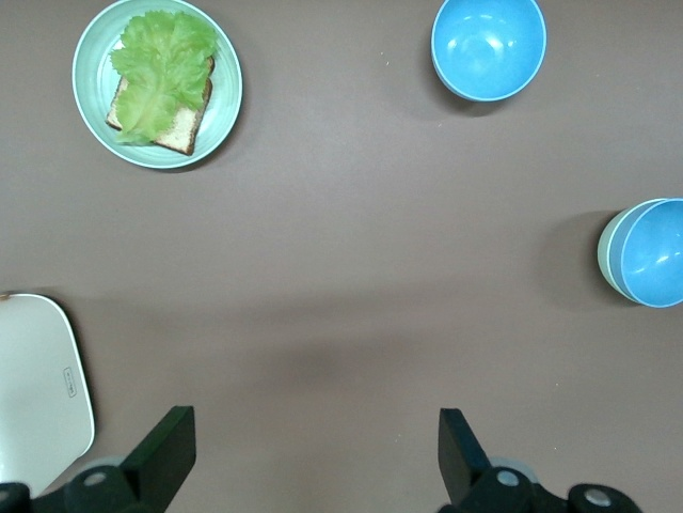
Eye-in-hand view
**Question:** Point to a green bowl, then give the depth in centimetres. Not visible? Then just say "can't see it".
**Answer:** <607, 251>, 51.5cm

